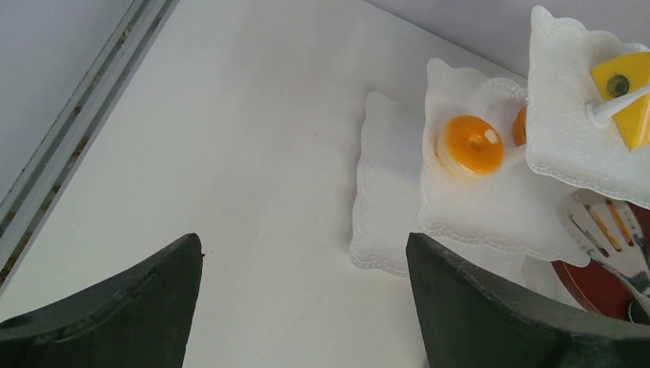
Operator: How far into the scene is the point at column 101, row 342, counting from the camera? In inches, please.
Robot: About 2.9 in.
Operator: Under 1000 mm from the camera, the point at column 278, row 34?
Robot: Yes.
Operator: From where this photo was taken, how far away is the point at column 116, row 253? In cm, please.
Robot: About 43.0 cm.
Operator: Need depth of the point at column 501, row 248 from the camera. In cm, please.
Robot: About 40.7 cm.
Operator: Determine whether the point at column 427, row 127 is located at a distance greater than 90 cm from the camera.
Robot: No.
